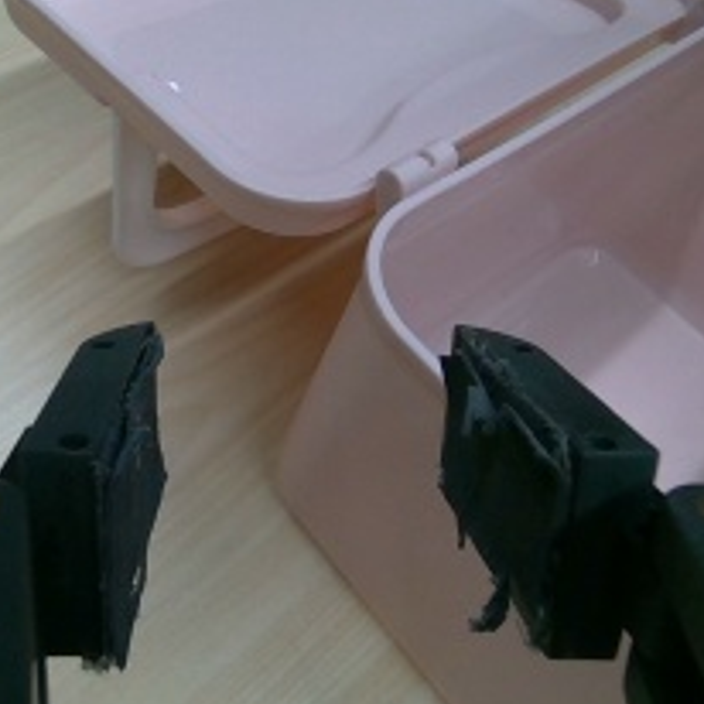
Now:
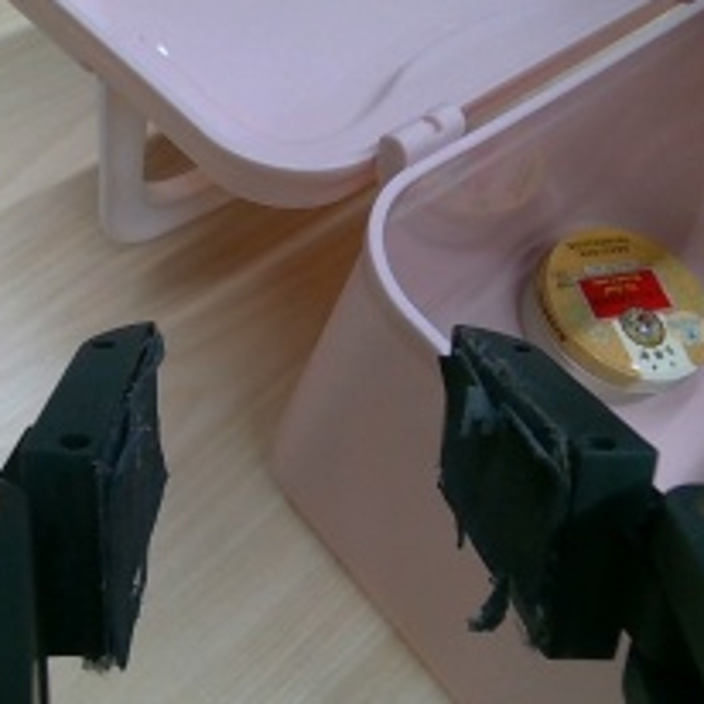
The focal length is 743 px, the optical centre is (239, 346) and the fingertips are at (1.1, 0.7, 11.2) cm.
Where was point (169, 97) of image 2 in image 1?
[177, 129]
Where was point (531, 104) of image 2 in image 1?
[523, 138]
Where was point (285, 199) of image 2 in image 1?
[287, 227]
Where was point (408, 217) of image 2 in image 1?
[405, 244]
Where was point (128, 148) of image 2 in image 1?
[140, 176]
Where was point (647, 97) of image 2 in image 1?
[633, 132]
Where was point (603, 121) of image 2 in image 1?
[593, 153]
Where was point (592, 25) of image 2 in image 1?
[582, 63]
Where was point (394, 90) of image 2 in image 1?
[393, 124]
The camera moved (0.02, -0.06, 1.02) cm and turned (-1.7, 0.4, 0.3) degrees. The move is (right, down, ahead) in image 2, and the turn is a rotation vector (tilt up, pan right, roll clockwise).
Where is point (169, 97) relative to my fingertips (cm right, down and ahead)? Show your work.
In image 1: (177, 129)
Lens distortion: small, but there's too little parallax to triangulate reliably
Depth: about 18.1 cm
Right of the camera = (x - centre x) * depth / focal length = (169 - 239) * 18.1 / 743 = -1.7 cm
Down from the camera = (y - centre y) * depth / focal length = (97 - 346) * 18.1 / 743 = -6.1 cm
Offset = (right, down, depth) - fingertips = (-1.7, -6.1, 18.1) - (1.1, 0.7, 11.2) = (-2.8, -6.8, 6.9) cm
Between the fingers? no
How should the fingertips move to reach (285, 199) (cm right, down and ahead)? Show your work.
In image 1: (287, 227)
Lens distortion: small
With the camera's turn undone = (287, 227) rotated by (1.7, -0.4, -0.3) degrees = (281, 204)
Disparity in y = 204 - 199 = 5 px, too small to triangulate
Depth: about 17.6 cm
Right of the camera = (x - centre x) * depth / focal length = (285 - 239) * 17.6 / 743 = 1.1 cm
Down from the camera = (y - centre y) * depth / focal length = (199 - 346) * 17.6 / 743 = -3.5 cm
Offset = (right, down, depth) - fingertips = (1.1, -3.5, 17.6) - (1.1, 0.7, 11.2) = (0.0, -4.2, 6.4) cm
Between the fingers? no
